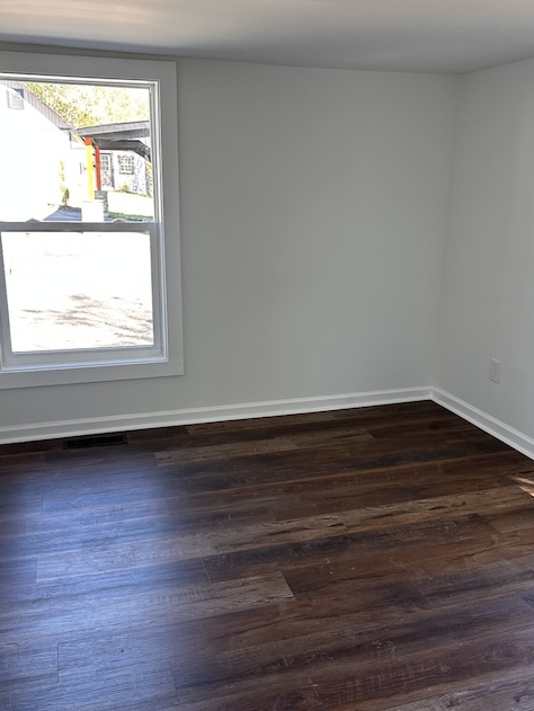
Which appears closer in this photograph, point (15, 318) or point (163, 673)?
point (163, 673)

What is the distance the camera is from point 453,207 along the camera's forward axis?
4.41 m

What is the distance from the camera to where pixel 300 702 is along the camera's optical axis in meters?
1.98

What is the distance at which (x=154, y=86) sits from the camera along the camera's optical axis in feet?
12.3

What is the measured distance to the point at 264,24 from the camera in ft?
9.39

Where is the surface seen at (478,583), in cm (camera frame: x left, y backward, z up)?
(-85, -259, -91)

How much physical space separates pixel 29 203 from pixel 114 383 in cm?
114

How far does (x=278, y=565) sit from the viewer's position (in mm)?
2695

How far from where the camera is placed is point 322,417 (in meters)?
4.39

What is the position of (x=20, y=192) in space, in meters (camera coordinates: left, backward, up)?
(1.37, -3.70, 0.91)

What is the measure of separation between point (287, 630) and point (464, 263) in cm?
284

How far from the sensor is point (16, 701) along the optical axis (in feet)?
6.48

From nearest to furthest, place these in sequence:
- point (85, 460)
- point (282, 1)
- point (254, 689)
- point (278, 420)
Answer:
point (254, 689), point (282, 1), point (85, 460), point (278, 420)

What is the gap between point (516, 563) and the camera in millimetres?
2715

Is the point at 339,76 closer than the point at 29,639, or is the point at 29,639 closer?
the point at 29,639

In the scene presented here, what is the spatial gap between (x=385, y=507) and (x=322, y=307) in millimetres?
1592

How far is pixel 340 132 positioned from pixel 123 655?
3.22 metres

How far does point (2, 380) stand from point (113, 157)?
1.43 meters

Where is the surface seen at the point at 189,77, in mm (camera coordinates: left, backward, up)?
(438, -3769, 1585)

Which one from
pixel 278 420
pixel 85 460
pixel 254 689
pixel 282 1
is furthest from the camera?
pixel 278 420

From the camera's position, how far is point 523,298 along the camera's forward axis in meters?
3.76

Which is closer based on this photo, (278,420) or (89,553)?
(89,553)

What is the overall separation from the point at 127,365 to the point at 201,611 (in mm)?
1951
